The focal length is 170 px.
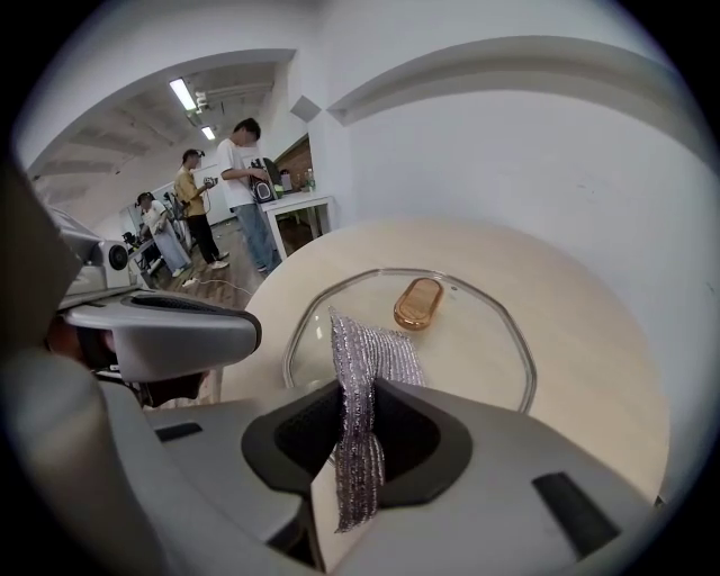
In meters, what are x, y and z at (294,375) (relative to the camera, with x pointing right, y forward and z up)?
(-0.073, 0.166, -0.093)

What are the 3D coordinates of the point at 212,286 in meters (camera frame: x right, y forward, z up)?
(-1.981, 1.814, 0.045)

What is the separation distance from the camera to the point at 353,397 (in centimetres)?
9.3

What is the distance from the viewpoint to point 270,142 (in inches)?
104.16

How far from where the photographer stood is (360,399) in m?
0.093

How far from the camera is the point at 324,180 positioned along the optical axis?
1.498 m

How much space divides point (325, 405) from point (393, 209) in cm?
133.7

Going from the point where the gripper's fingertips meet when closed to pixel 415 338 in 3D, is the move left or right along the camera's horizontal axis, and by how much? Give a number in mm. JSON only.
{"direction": "right", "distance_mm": 73}

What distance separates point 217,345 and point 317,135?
6.496ft

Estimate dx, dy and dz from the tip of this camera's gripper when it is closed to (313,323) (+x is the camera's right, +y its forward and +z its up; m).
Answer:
(-0.058, 0.115, 0.007)

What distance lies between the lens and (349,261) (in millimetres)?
344

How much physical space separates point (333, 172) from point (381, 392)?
5.744 ft

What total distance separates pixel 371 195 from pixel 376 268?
1278mm

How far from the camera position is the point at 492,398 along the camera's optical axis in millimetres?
129

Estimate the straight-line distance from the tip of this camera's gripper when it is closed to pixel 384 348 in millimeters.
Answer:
28

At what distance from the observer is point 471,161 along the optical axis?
0.589 meters

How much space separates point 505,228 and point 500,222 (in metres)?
0.281

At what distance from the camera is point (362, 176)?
129.9 centimetres

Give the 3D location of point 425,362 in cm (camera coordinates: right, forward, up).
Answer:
(7.1, 17.2, -8.1)

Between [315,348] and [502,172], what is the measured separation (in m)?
0.917

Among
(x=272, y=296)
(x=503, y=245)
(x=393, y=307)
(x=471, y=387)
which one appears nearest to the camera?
(x=471, y=387)

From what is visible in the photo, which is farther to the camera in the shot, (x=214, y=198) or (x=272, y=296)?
(x=214, y=198)

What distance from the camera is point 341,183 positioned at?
1468mm

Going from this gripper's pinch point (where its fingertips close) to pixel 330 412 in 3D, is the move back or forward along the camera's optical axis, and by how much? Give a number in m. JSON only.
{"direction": "back", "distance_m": 0.026}

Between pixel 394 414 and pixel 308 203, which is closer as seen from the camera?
pixel 394 414

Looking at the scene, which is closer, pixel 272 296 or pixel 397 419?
pixel 397 419

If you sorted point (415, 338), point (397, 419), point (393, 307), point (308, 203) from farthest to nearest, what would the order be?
point (308, 203) > point (393, 307) > point (415, 338) > point (397, 419)
